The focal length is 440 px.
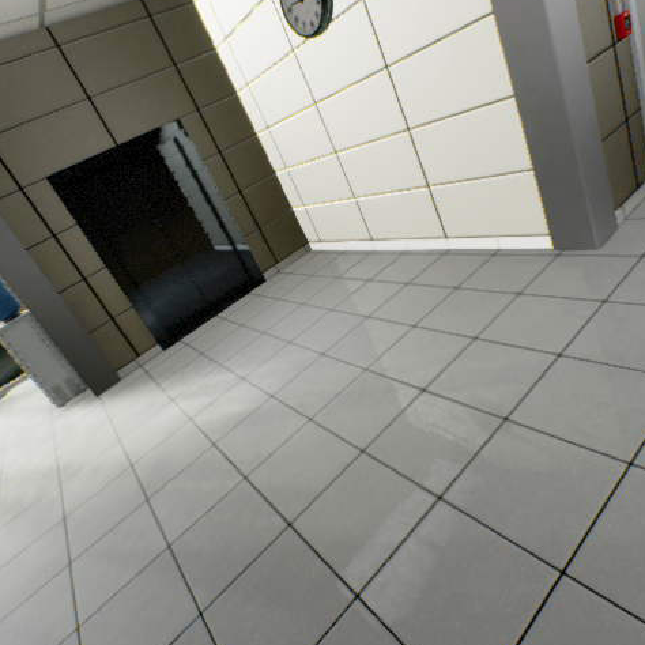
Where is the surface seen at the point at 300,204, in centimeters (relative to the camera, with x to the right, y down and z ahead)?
(-29, -149, 538)

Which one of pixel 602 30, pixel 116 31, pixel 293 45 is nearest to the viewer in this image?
pixel 602 30

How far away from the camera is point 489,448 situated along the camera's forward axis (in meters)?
2.00

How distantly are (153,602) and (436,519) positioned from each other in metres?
1.35

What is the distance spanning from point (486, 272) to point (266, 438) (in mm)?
2013

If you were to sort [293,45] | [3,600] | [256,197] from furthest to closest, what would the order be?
[256,197] > [293,45] > [3,600]

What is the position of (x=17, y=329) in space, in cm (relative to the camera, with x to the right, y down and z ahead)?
(-316, 7, 437)

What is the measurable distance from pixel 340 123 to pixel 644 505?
142 inches

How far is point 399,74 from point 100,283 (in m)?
3.48

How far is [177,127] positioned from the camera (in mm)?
4585

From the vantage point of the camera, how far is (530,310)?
8.89 feet

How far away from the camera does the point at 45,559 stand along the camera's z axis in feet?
8.65

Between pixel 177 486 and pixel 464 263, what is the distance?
2693mm

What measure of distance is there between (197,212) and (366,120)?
2294 mm

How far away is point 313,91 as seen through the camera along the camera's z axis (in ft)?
13.2

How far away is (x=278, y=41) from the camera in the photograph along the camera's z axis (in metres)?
3.95

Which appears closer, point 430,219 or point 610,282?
point 610,282

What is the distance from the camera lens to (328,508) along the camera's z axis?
209 cm

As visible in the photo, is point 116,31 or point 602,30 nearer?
point 602,30

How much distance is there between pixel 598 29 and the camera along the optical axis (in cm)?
267

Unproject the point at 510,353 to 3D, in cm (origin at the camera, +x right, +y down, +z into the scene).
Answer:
(103, 16, 246)

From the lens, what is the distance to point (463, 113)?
3067 mm

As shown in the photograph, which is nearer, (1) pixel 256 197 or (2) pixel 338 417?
(2) pixel 338 417
